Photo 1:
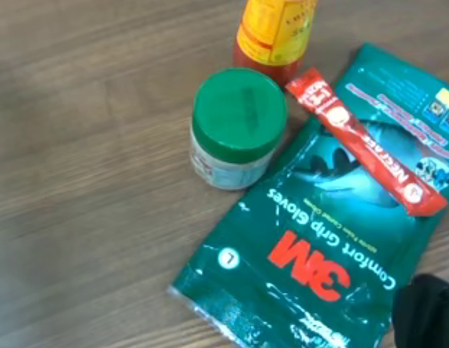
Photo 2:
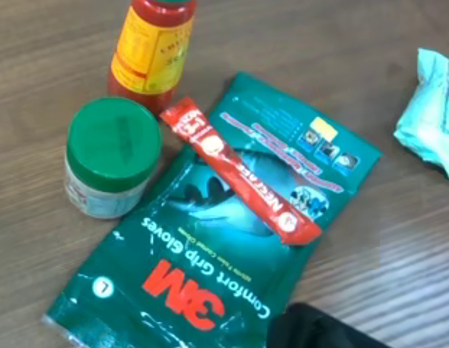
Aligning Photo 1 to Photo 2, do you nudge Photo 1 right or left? left
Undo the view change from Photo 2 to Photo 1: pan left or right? right
